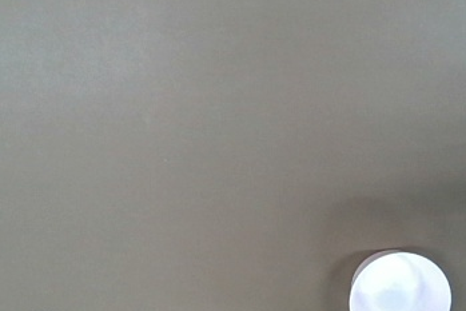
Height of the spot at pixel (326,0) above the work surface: 0 mm
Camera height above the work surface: 614 mm
